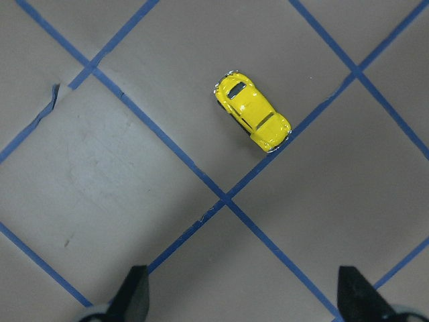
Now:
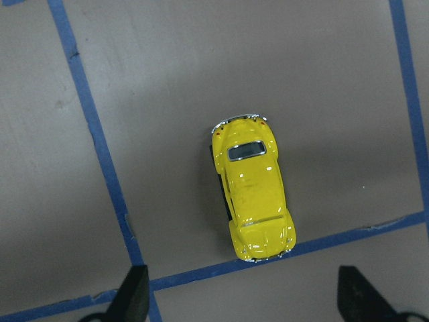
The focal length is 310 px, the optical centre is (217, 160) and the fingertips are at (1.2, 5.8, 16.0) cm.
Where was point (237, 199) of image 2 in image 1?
[245, 115]
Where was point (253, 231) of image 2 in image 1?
[264, 130]
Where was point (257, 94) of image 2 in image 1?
[225, 60]
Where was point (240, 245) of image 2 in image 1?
[261, 142]
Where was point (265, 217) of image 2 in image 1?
[264, 117]
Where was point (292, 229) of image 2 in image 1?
[284, 120]
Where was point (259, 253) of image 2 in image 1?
[275, 142]
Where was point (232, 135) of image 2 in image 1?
[224, 87]
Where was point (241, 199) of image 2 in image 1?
[247, 114]
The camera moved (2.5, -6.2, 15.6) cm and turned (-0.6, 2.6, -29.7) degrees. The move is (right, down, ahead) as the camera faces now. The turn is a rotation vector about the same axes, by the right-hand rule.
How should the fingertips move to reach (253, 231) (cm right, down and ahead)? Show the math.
In image 1: (264, 130)
Lens distortion: small
With the camera's turn undone = (264, 130) rotated by (0.6, -2.6, 29.7) degrees = (260, 151)
Parallax in y = 151 - 231 = -80 px
Pixels from centre = 151 - 160 = -9 px
Depth = (focal length * move down - pixels from centre * move ahead) / parallax = (310 * (-6.2) - (-9) * 15.6) / (-80) = (-1922 - (-140.4)) / (-80) = -1781.6 / (-80) = 22.3 cm
Right of the camera = (x - centre x) * depth / focal length = (253 - 217) * 22.3 / 310 = 2.6 cm
Down from the camera = (y - centre y) * depth / focal length = (231 - 160) * 22.3 / 310 = 5.1 cm
Offset = (right, down, depth) - fingertips = (2.6, 5.1, 22.3) - (1.2, 5.8, 16.0) = (1.4, -0.7, 6.3) cm
Between the fingers? no
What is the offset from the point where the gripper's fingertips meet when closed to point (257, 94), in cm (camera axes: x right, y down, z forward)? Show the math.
In image 1: (225, 60)
Lens distortion: small
With the camera's turn undone = (225, 60) rotated by (0.6, -2.6, 29.7) degrees = (261, 70)
Parallax in y = 70 - 94 = -24 px
Pixels from centre = 70 - 160 = -90 px
Depth = (focal length * move down - pixels from centre * move ahead) / parallax = (310 * (-6.2) - (-90) * 15.6) / (-24) = (-1922 - (-1404)) / (-24) = -518 / (-24) = 21.6 cm
Right of the camera = (x - centre x) * depth / focal length = (257 - 217) * 21.6 / 310 = 2.8 cm
Down from the camera = (y - centre y) * depth / focal length = (94 - 160) * 21.6 / 310 = -4.6 cm
Offset = (right, down, depth) - fingertips = (2.8, -4.6, 21.6) - (1.2, 5.8, 16.0) = (1.6, -10.4, 5.6) cm
Between the fingers? no
